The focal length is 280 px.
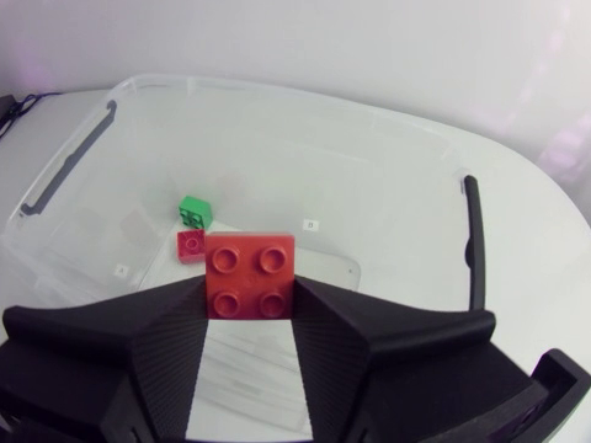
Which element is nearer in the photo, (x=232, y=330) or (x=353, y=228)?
(x=232, y=330)

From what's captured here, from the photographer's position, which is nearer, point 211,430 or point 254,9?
point 211,430

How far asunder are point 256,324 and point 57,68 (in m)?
0.746

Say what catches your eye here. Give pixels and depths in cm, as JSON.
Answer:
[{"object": "held red brick", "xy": [249, 277], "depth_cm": 9.6}, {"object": "green brick", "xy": [193, 206], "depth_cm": 29.7}]

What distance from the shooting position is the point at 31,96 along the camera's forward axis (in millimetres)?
465

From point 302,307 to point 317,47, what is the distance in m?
0.447

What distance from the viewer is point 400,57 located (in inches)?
15.37

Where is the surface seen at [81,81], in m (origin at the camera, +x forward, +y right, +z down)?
(0.471, -0.510, -0.343)

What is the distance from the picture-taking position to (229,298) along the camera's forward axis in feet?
0.314

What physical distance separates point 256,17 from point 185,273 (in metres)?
0.401

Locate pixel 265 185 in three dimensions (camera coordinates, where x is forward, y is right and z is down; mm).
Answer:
(358, -39, -47)

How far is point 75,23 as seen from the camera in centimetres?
33.5

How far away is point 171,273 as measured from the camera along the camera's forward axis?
0.947 ft

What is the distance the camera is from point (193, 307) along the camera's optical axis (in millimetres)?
79

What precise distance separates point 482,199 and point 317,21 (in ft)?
1.255

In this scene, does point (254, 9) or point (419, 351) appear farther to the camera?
point (254, 9)

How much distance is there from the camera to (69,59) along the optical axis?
1.351 ft

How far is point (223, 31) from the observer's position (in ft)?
1.269
